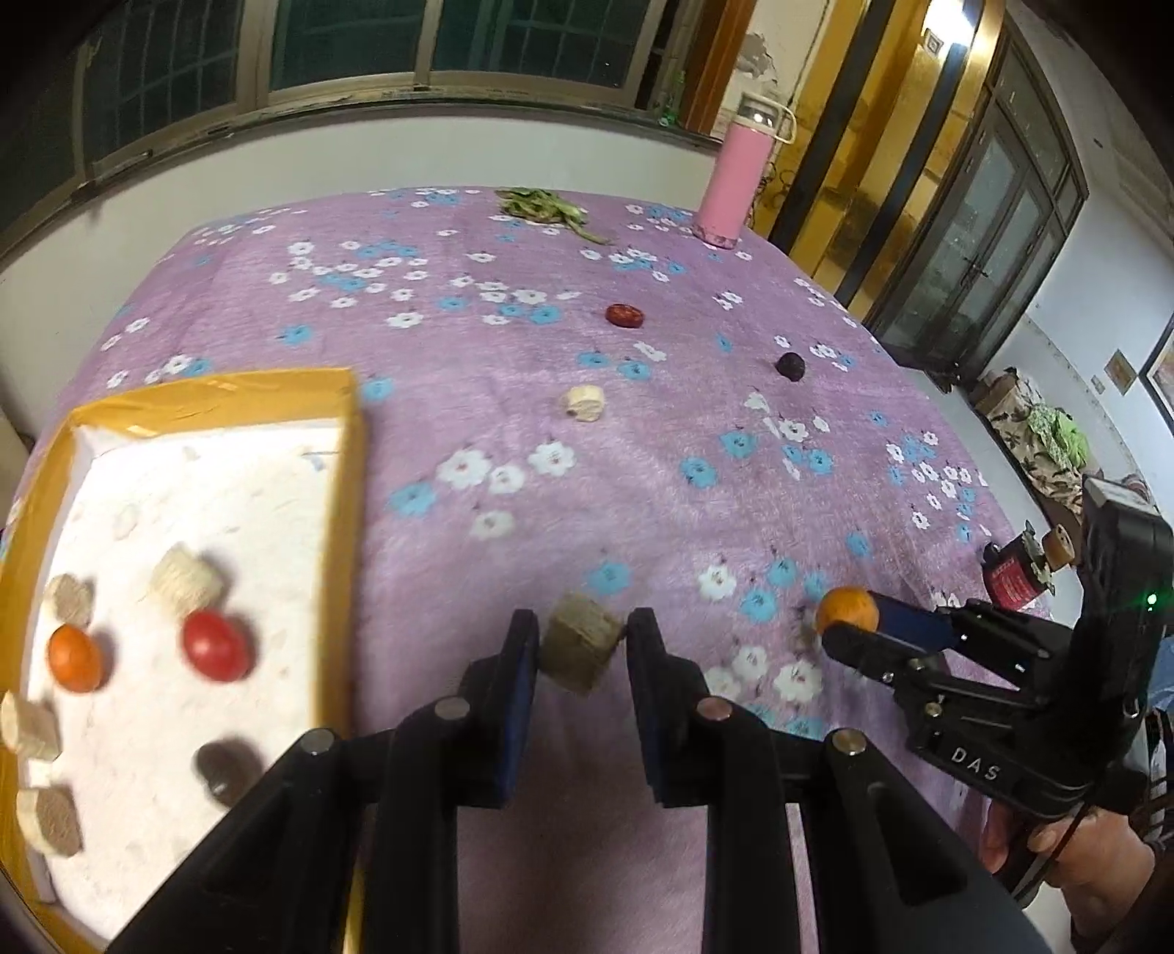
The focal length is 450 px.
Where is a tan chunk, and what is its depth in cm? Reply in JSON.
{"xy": [580, 650], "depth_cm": 10.8}
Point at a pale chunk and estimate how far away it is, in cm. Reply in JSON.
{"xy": [585, 402], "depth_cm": 24.7}
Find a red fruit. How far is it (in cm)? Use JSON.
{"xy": [217, 646], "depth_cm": 12.2}
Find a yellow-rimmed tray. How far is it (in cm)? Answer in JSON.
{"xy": [353, 470], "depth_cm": 18.2}
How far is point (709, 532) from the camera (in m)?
0.231
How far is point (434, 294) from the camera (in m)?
0.314
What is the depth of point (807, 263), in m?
1.128
